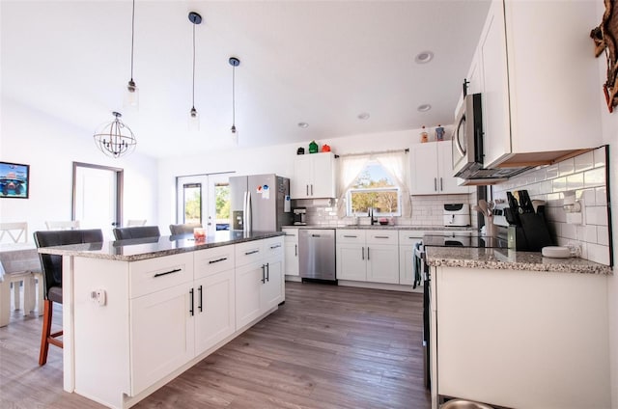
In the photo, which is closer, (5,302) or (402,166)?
(5,302)

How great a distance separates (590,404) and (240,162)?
5370 millimetres

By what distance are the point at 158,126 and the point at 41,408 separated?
4.16 metres

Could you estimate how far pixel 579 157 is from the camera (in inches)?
48.6

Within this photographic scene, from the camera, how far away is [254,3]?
2273mm

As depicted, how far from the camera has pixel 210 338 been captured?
2043 mm

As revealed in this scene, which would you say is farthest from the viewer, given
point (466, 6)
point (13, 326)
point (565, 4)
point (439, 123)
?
point (439, 123)

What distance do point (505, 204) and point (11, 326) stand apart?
4810 mm

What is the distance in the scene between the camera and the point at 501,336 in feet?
4.01

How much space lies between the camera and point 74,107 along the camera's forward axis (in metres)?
4.15

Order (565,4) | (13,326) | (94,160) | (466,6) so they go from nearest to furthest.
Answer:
1. (565,4)
2. (466,6)
3. (13,326)
4. (94,160)

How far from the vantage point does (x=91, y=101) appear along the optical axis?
4.00 meters

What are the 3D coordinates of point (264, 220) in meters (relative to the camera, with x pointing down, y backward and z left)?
(0.27, -4.45, 0.76)

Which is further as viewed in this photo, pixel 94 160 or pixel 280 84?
pixel 94 160

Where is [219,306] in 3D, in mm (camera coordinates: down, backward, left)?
(822, -2133, 721)

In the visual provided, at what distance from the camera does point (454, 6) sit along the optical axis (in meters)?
2.17

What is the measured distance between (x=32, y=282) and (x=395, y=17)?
188 inches

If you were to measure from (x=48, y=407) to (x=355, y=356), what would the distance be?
1.97 meters

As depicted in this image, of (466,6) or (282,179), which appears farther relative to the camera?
(282,179)

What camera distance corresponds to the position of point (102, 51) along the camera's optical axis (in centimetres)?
299

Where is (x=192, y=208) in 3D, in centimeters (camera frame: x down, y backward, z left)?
(10, -610, 269)

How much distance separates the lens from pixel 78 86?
3.65 m

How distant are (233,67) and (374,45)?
1602mm
